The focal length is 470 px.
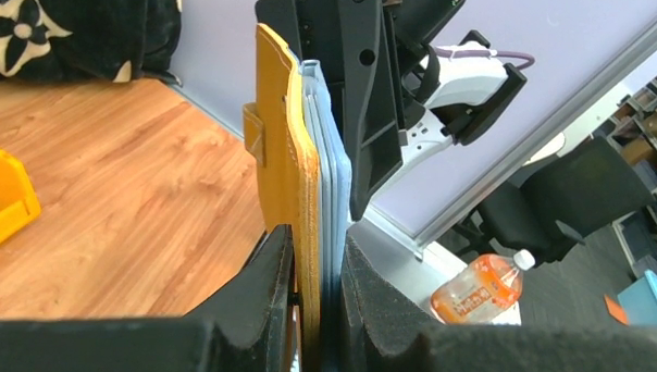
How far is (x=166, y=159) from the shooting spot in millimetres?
752

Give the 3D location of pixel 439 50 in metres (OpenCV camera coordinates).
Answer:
(0.112, -0.136, 0.470)

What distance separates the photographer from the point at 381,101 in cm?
25.1

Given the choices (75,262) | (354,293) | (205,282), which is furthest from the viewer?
(205,282)

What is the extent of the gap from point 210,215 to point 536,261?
2.168 m

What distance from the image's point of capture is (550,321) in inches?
115.77

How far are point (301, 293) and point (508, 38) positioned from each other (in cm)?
78.0

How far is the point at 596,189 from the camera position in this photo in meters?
2.458

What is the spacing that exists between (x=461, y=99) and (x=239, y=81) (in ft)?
1.769

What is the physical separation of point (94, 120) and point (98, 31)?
13.5 centimetres

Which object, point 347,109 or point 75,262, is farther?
point 75,262

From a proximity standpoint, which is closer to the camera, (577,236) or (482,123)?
(482,123)

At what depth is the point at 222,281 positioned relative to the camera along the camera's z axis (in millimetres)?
654

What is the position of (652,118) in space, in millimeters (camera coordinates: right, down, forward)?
(3861, -813, 5597)

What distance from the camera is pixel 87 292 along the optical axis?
54.0 centimetres

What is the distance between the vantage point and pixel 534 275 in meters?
3.231

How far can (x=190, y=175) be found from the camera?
760 mm

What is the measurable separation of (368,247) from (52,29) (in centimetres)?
63.4

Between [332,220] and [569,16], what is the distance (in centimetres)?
78.4

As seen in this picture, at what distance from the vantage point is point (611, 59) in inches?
29.69

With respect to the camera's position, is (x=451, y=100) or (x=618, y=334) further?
(x=451, y=100)

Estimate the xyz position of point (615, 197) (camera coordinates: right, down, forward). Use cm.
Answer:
(144.1, 5.7, 236.9)

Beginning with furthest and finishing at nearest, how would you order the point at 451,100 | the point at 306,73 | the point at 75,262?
the point at 75,262 > the point at 451,100 > the point at 306,73
